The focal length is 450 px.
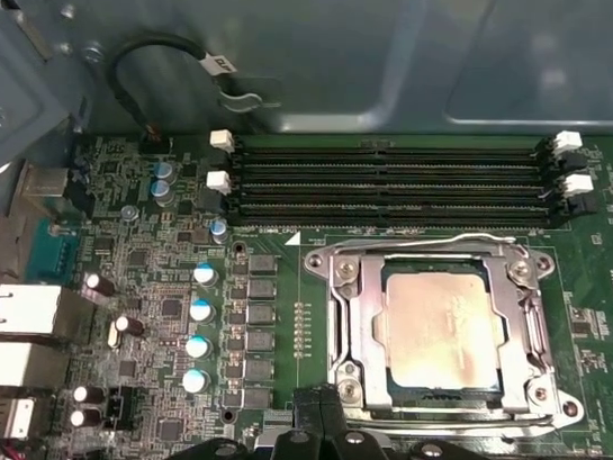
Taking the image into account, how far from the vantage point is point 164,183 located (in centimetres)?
19.0

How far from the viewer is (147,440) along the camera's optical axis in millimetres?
161

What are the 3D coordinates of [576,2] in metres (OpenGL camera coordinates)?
(0.086, 0.072, -0.144)

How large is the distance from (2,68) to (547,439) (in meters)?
0.217

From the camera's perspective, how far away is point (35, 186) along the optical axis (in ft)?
0.555

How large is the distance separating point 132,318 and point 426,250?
120mm

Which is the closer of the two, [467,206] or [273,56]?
[273,56]

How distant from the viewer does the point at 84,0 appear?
5.55 inches

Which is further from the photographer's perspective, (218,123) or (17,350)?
(218,123)

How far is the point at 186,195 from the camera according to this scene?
0.197 meters

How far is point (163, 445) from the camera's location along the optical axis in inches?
6.30

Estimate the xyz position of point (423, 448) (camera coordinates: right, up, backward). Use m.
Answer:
(0.028, -0.053, -0.108)

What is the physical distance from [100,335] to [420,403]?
0.126 metres

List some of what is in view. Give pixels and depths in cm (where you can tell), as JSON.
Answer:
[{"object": "thin wire locking lever", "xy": [472, 236]}, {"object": "motherboard", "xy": [156, 296], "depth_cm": 18.0}, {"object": "cpu cover", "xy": [355, 318], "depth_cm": 17.2}]

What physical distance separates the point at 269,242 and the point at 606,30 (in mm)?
143

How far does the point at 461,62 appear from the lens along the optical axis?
16.9cm

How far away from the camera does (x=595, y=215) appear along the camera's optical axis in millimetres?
196

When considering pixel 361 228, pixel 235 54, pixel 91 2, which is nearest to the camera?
pixel 91 2
